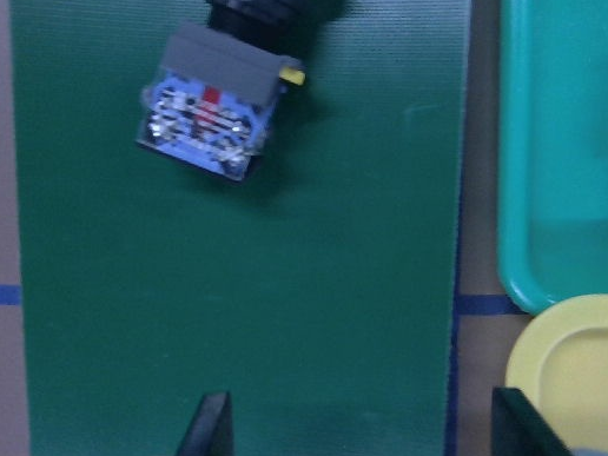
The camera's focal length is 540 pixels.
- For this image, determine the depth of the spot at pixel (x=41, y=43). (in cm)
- Approx. 18 centimeters.
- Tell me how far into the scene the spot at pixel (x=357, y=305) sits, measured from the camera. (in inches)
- Approx. 7 inches.
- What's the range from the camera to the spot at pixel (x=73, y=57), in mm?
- Approx. 180 millimeters.
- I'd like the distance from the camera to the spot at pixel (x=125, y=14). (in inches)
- Approx. 7 inches.
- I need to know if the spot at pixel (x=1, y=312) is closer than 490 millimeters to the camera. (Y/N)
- Y.
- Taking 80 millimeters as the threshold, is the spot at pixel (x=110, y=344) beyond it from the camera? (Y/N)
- Y.
